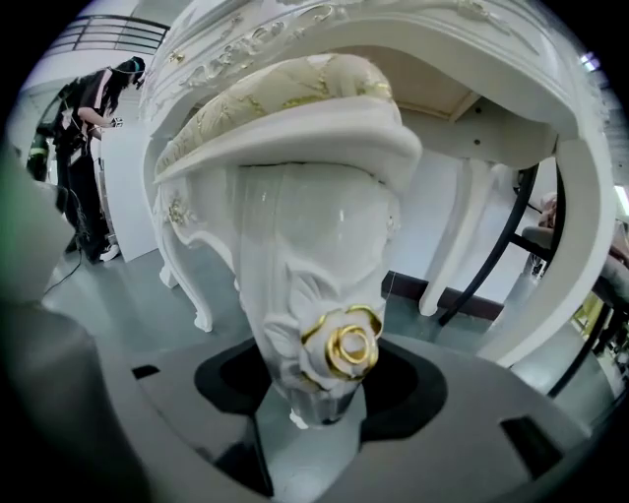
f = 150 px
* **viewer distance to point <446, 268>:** 370 millimetres.
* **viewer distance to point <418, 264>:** 488 millimetres.
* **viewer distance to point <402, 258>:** 507 millimetres.
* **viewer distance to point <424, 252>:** 464 millimetres.
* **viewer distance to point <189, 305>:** 448 millimetres.
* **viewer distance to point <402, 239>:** 483 millimetres.
